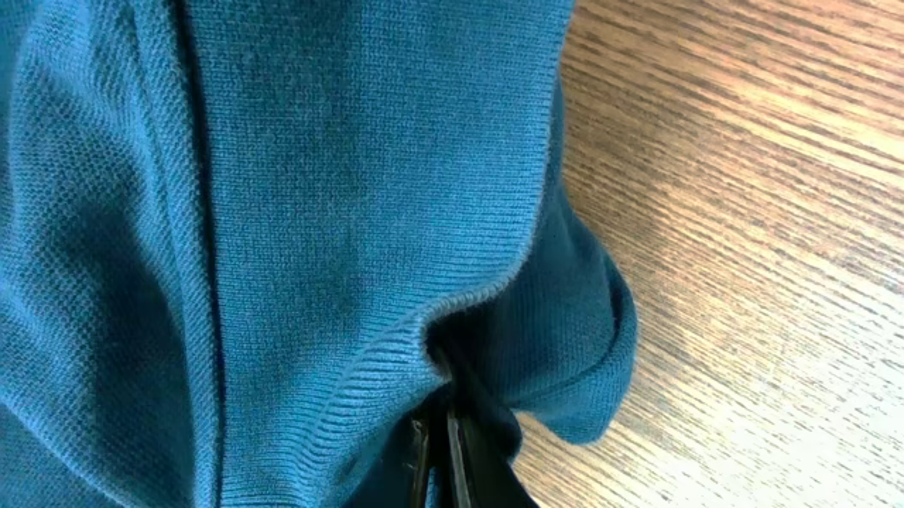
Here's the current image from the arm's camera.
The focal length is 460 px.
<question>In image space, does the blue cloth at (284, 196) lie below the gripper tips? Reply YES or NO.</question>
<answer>NO</answer>
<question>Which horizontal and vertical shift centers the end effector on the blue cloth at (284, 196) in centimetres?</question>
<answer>3.1 cm left / 4.4 cm up</answer>
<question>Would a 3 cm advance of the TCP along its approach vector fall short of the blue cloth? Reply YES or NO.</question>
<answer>NO</answer>
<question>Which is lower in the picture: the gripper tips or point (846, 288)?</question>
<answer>the gripper tips</answer>
